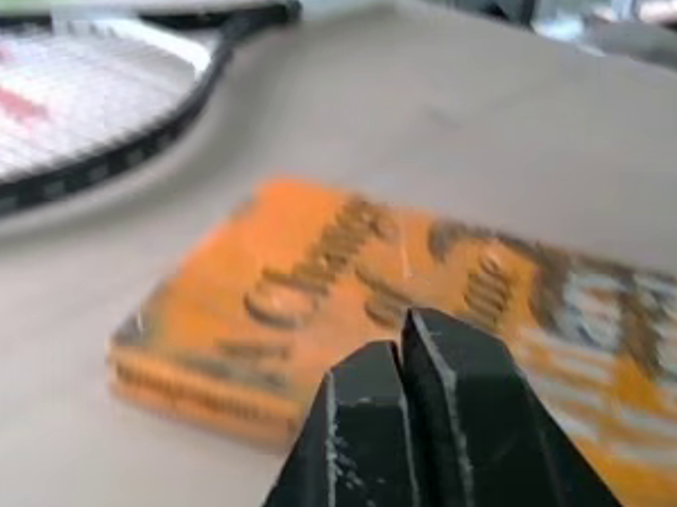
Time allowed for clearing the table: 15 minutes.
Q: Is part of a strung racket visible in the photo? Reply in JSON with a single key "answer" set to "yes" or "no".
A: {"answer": "yes"}
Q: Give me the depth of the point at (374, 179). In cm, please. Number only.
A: 48.0
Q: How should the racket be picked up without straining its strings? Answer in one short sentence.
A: Grip it by the handle or frame rather than pulling on the strings.
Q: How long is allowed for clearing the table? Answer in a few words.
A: 15 minutes
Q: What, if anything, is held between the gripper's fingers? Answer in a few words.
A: Nothing; the fingers are closed together.
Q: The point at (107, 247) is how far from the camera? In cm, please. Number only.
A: 39.8
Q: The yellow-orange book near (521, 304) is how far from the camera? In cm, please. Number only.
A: 35.6
